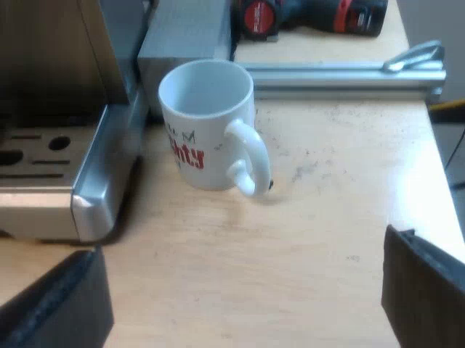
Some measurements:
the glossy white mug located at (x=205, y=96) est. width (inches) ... 3.0
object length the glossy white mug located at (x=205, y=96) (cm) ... 12.1
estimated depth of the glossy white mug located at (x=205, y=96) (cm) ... 42.9
